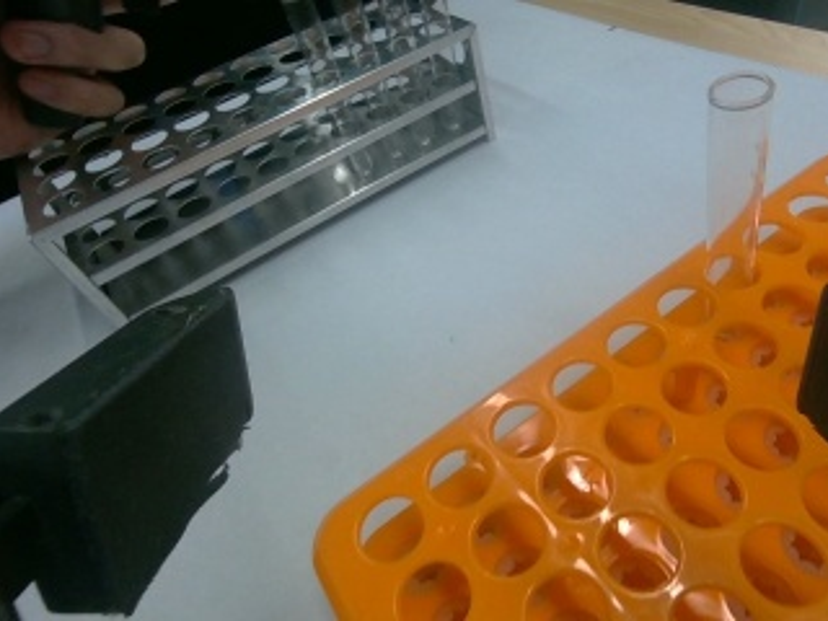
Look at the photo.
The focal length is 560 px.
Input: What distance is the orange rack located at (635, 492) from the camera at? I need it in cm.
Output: Looks like 14.3 cm.
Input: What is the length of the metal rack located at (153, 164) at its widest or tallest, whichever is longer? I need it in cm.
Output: Looks like 24.1 cm.
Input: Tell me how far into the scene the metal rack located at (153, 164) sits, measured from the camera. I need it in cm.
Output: Approximately 27.3 cm.
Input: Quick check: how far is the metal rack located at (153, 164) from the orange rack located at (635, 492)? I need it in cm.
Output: ~26.6 cm
